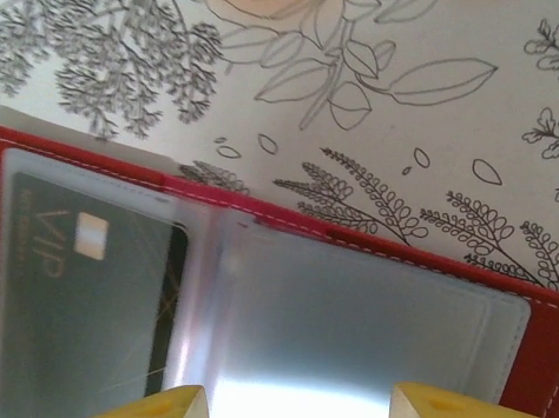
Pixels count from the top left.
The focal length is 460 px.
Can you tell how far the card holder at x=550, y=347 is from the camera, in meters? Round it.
Approximately 0.09 meters.
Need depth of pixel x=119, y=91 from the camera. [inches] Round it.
5 inches from the camera.
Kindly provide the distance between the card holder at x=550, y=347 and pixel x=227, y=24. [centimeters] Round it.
10 centimeters
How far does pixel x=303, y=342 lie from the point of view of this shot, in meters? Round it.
Looks like 0.11 meters.
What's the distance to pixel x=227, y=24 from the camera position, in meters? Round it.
Its depth is about 0.11 meters.
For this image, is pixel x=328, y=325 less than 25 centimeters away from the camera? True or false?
True.
